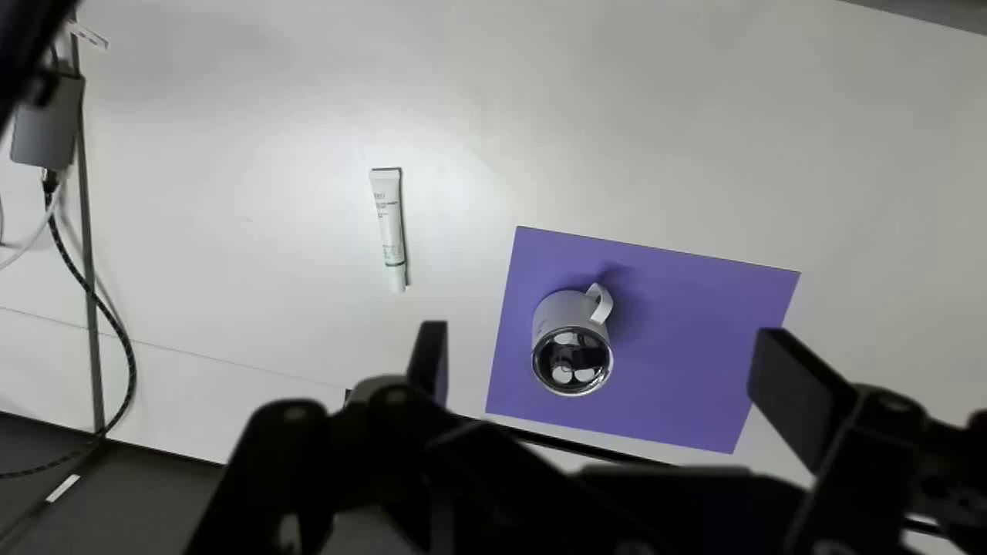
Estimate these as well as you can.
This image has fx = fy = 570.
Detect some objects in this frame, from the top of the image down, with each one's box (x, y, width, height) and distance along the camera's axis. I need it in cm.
- gray adapter box: [11, 76, 74, 95], 62.7 cm
- white tube: [369, 168, 38, 124], 62.6 cm
- purple paper sheet: [486, 227, 314, 226], 67.4 cm
- white mug: [532, 283, 82, 113], 60.1 cm

